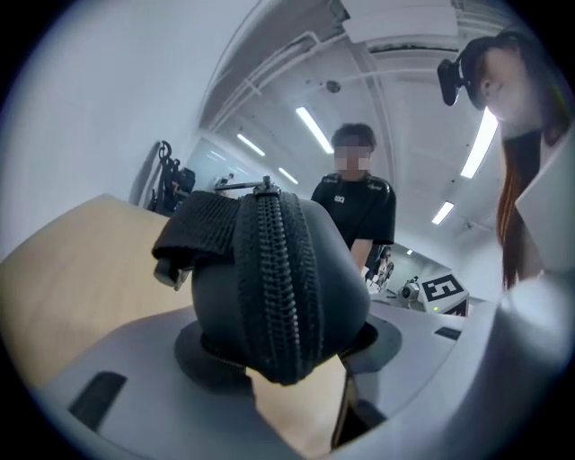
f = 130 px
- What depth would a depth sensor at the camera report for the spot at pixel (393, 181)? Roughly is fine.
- Relative to the camera, the spot at pixel (393, 181) sits at a depth of 2.9 m.
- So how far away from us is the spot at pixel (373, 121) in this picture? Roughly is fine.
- The distance from the camera to the spot at pixel (373, 121) is 1.9 m.
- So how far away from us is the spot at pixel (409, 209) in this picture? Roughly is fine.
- Measured from the camera, the spot at pixel (409, 209) is 3.2 m away.
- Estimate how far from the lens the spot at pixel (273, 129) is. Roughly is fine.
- From the viewpoint of this photo, the spot at pixel (273, 129) is 3.6 m away.
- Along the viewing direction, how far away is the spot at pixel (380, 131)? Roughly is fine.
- The image puts the spot at pixel (380, 131) at a depth of 2.0 m.
